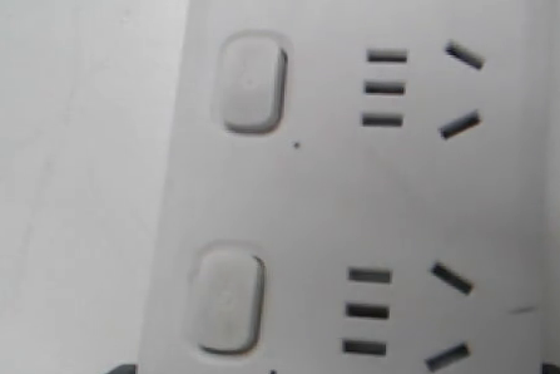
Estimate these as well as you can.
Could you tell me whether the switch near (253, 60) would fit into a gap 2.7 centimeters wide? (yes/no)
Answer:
Yes
